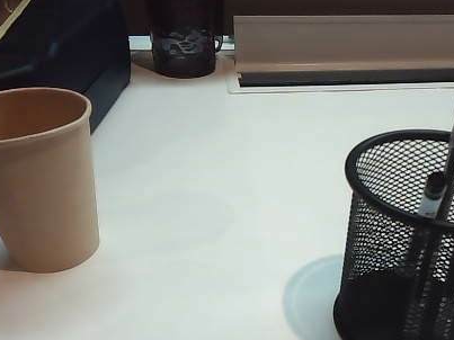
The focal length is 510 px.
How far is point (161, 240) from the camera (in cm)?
34.8
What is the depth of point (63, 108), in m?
0.311
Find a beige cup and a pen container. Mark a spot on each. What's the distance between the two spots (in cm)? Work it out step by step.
Beige cup: pixel (26, 176), depth ≈ 27.1 cm
Pen container: pixel (439, 257), depth ≈ 21.7 cm
Offset in the image plane ≈ 20.6 cm
Depth offset = 27.1 − 21.7 = 5.4 cm
Total distance = √(offset in the image plane² + depth offset²) = √(20.6² + 5.4²) = 21.3 cm
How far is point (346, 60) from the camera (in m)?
0.671
